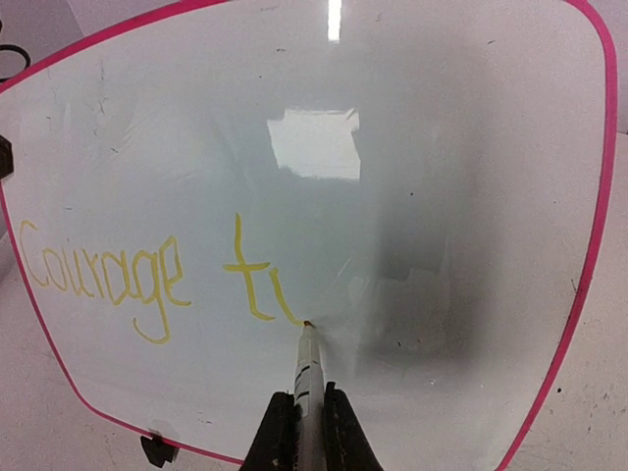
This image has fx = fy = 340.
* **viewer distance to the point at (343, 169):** 12.1 cm
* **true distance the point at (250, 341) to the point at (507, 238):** 12.7 cm
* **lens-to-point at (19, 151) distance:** 15.5 cm
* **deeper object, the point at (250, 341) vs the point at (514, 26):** the point at (250, 341)
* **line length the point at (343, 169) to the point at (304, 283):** 5.1 cm
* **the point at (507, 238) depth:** 11.7 cm
